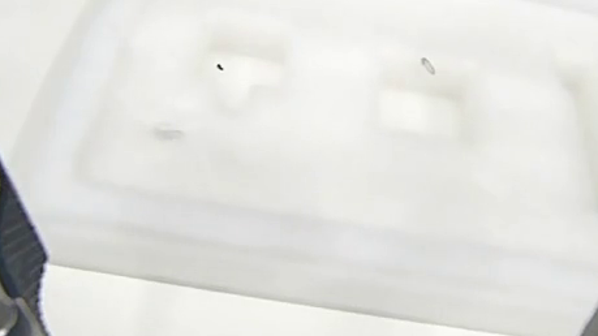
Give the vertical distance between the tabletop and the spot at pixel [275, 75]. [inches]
Its height is 1.4 in.
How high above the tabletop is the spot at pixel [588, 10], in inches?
Its height is 1.8 in.
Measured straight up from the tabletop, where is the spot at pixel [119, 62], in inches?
Its height is 1.5 in.
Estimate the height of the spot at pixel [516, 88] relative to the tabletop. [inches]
It's 1.5 in up.
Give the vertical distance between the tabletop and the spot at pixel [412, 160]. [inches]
It's 1.4 in up.
